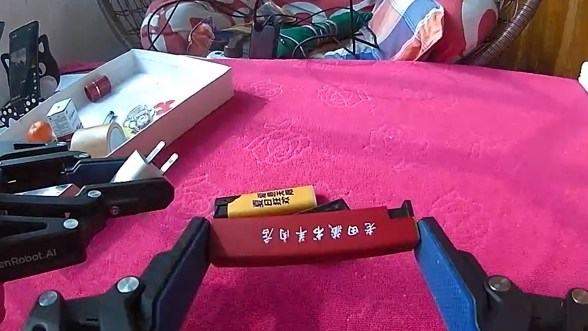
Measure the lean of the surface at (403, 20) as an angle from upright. About 32 deg
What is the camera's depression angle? About 42 deg
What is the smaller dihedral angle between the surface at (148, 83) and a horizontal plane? About 3 deg
